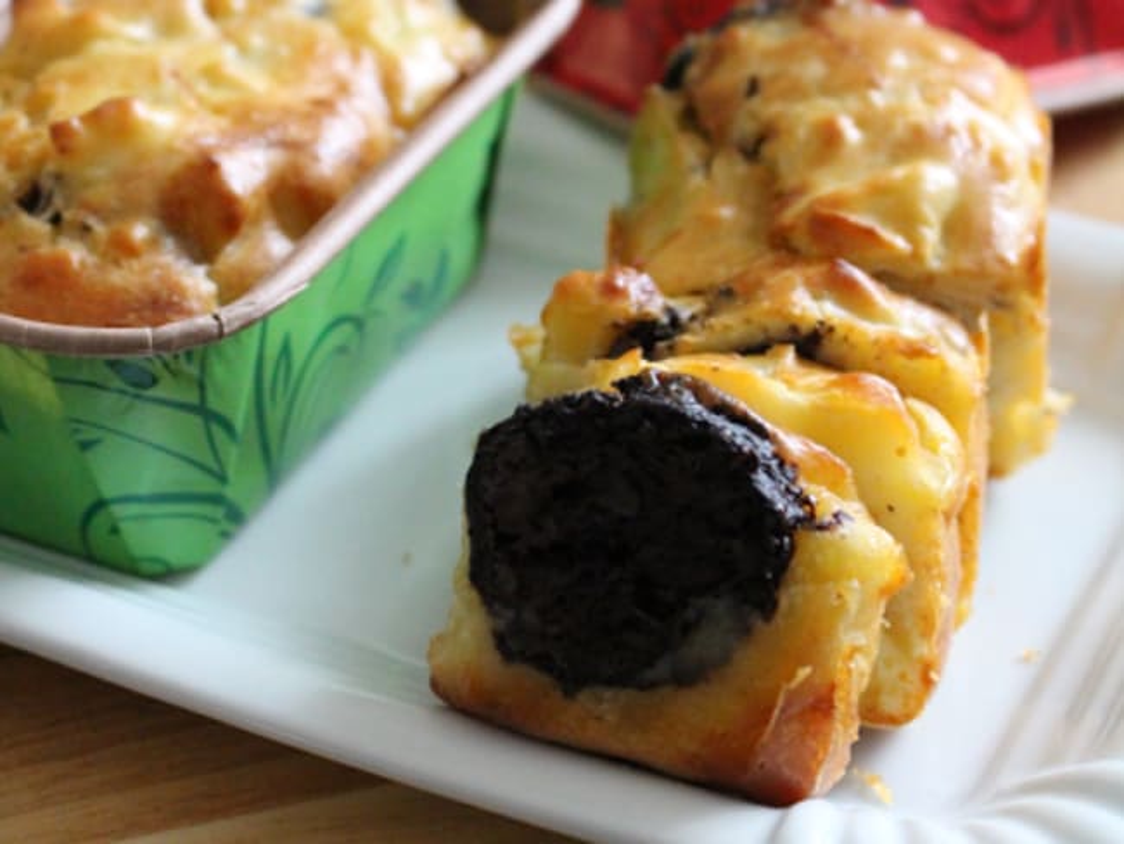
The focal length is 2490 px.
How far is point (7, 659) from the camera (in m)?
0.304
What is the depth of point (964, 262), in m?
0.307
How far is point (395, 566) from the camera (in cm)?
32.3
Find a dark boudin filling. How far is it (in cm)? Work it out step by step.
Pixel: (628, 531)
Opposite edges: (472, 583), (794, 479)
Span in the image = √((794 − 472)² + (583 − 479)²) = 338 px
Real span ≈ 3.6 cm
Depth = focal length × real span / span in the image = 2490 × 3.6 / 338 = 26.5 cm
